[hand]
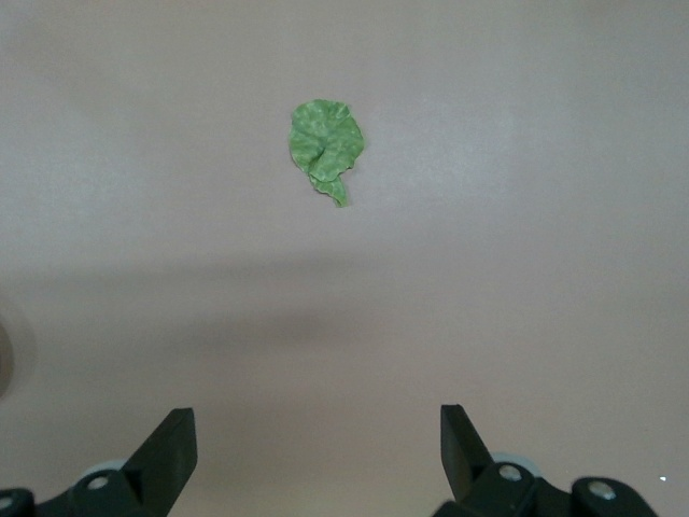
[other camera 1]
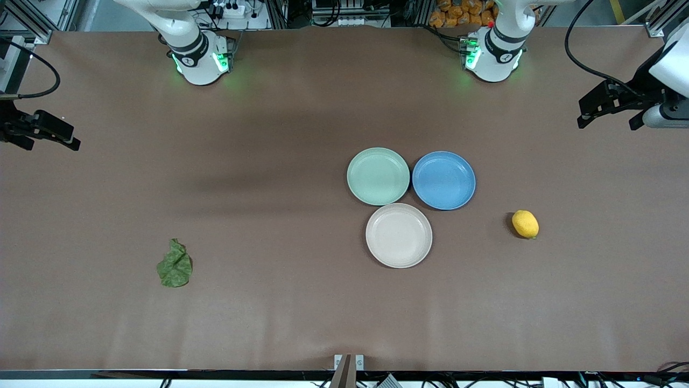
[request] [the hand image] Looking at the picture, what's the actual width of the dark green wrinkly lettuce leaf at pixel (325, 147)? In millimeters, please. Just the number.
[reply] 98
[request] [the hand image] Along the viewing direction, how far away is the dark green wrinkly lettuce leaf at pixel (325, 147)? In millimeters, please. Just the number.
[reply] 580
